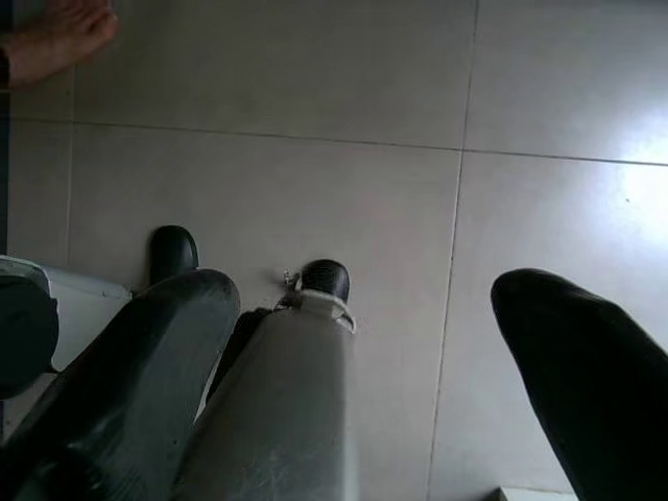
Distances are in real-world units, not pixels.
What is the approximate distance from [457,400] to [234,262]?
393mm

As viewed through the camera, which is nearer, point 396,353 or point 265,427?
point 265,427

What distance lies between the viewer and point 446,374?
63.4cm

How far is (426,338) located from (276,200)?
301 millimetres

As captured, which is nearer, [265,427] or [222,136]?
[265,427]

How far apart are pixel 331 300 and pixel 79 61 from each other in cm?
54.2

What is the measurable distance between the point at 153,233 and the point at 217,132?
177 mm

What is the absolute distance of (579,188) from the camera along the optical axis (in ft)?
1.991

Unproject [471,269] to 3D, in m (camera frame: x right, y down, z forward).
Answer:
(0.200, 0.032, 0.620)

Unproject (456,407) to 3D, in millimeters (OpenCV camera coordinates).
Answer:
(184, 241, 638)

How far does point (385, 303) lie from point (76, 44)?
22.75 inches

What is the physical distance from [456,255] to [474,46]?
0.968 ft

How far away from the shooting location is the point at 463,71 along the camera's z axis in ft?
1.947

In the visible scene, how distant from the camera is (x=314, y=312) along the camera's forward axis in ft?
1.048

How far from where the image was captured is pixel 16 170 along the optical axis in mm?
633

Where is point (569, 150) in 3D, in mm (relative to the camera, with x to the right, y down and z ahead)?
(335, -139, 602)

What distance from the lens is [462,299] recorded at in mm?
624

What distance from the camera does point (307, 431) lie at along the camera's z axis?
0.146 m

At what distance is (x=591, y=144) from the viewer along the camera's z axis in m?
0.601

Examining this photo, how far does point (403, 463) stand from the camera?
0.648 meters
